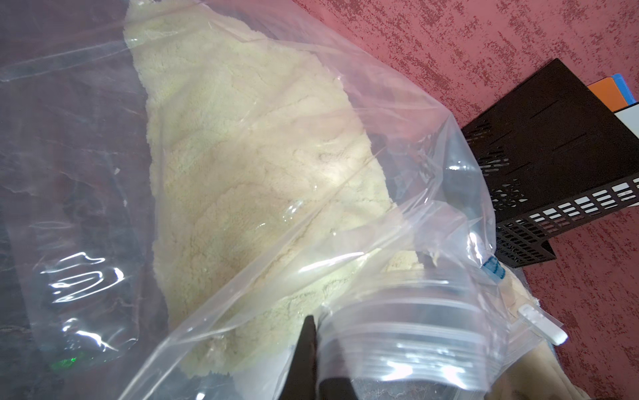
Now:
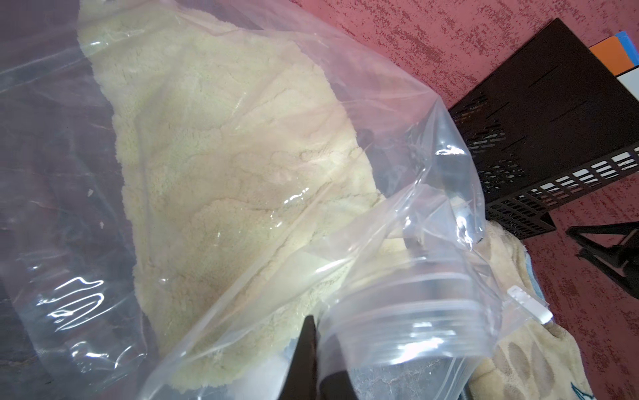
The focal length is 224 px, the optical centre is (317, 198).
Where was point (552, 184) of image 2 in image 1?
[554, 210]
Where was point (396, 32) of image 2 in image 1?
[408, 58]
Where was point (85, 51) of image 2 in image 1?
[129, 43]
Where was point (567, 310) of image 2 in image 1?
[568, 343]
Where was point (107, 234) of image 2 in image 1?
[129, 212]
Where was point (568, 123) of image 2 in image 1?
[569, 153]
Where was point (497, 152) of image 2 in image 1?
[500, 177]
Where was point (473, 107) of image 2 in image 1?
[476, 134]
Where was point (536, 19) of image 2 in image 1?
[538, 57]
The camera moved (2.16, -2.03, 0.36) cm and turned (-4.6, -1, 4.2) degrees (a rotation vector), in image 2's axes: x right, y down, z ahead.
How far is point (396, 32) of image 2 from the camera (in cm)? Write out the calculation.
Match in image 1: (408, 58)
Lens distortion: small, but non-square pixels can throw off triangulation
Estimated depth ≈ 43.7 cm
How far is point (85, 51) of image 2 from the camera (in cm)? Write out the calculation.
Match in image 1: (129, 43)
Lens distortion: small, but non-square pixels can throw off triangulation
Estimated depth ≈ 22.7 cm
